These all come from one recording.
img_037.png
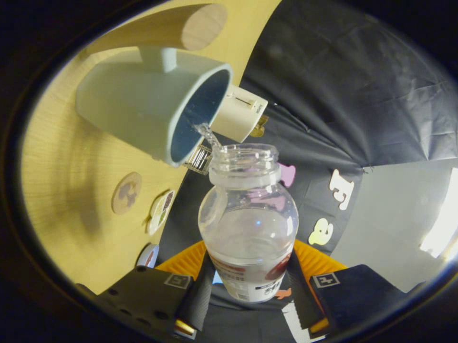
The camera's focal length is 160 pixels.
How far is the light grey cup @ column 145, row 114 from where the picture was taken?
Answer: Approx. 5.9 cm
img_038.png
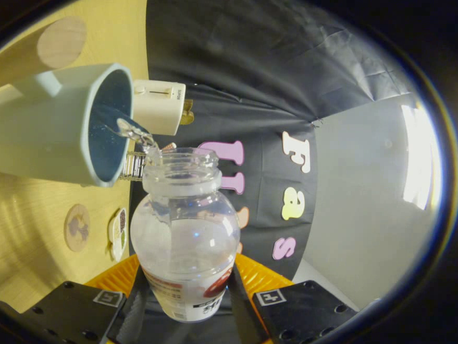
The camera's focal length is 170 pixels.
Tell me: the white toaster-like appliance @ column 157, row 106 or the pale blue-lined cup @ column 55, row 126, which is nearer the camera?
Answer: The pale blue-lined cup
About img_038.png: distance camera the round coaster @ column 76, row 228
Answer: Approx. 14.7 cm
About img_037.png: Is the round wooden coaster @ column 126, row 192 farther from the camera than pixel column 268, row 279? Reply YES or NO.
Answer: YES
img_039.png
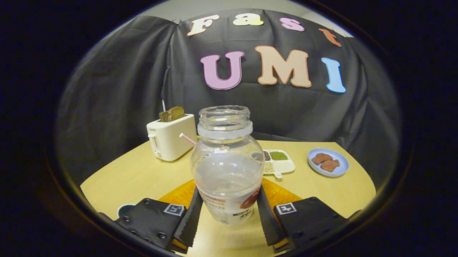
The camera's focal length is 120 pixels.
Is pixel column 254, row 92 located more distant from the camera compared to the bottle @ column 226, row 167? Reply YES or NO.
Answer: YES
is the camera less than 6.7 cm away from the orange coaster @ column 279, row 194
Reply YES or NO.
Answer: NO
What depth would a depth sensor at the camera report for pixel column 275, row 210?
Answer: Approx. 6.6 cm
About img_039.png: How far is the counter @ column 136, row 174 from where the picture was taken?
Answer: Approx. 29.3 cm
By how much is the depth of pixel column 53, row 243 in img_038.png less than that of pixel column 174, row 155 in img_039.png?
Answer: 30.8 cm
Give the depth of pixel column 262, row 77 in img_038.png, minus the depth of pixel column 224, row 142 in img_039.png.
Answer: 77.6 cm
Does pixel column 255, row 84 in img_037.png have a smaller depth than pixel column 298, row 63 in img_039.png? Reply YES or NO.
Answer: NO
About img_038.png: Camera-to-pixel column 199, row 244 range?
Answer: Approx. 7.7 cm
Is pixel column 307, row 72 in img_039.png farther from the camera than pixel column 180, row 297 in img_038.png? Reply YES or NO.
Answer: YES
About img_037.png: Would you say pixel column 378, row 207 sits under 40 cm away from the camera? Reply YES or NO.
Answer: NO
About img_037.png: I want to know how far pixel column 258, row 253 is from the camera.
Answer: Approx. 7.8 cm
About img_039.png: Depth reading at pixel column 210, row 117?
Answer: Approx. 8.2 cm
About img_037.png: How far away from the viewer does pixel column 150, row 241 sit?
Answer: Approx. 45.8 cm
